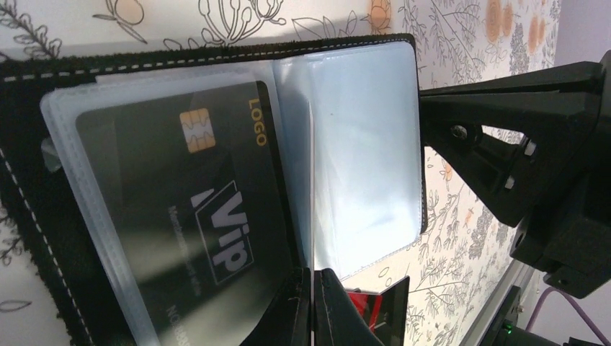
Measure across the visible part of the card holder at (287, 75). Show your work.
Physical size ~ 14.3 cm
Opposite edges: (10, 212), (423, 181)
Size in pixels = sqrt((423 - 10)**2 + (212 - 181)**2) = 414 px
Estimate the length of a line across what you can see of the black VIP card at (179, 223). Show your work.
Physical size ~ 5.4 cm
Opposite edges: (118, 234), (286, 204)
Size in pixels = sqrt((286 - 118)**2 + (234 - 204)**2) = 171 px
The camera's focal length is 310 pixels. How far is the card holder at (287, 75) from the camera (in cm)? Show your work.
Distance = focal length * physical size / size in pixels = 310 * 14.3 / 414 = 10.7 cm
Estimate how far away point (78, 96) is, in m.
0.071
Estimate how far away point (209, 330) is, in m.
0.101
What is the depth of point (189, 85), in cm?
8.7
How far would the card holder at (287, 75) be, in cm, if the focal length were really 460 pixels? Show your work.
Distance = focal length * physical size / size in pixels = 460 * 14.3 / 414 = 15.9 cm
